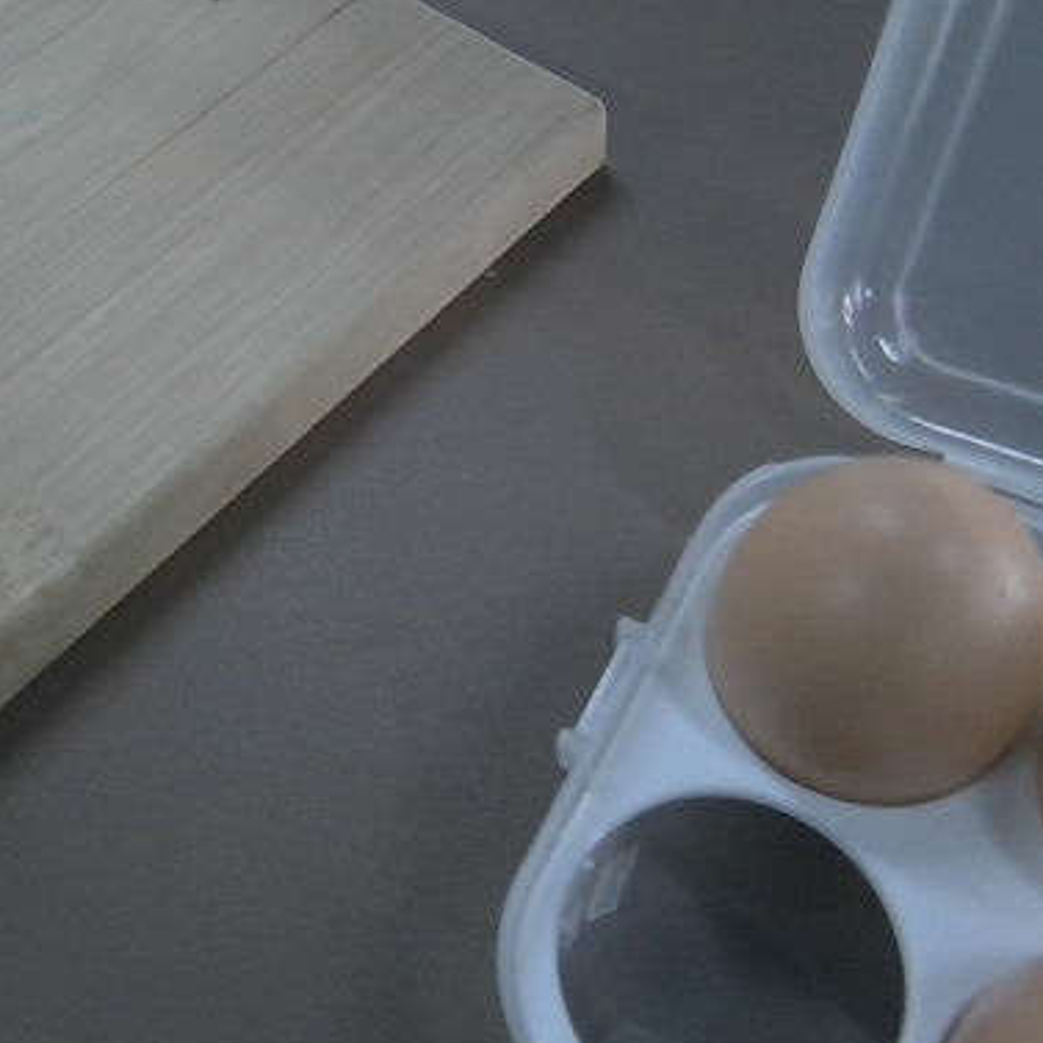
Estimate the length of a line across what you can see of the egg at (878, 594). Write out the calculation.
True size ≈ 4.5 cm
Opposite edges: (878, 457), (878, 803)
Size in pixels = 803 − 457 = 346 px
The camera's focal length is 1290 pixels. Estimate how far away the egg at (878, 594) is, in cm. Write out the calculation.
Distance = focal length × true size ÷ size in pixels = 1290 × 4.5 ÷ 346 = 16.8 cm
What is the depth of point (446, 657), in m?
0.217
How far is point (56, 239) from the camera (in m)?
0.251
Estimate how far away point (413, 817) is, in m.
0.203
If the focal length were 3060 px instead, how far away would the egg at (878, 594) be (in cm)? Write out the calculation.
Distance = focal length × true size ÷ size in pixels = 3060 × 4.5 ÷ 346 = 39.8 cm
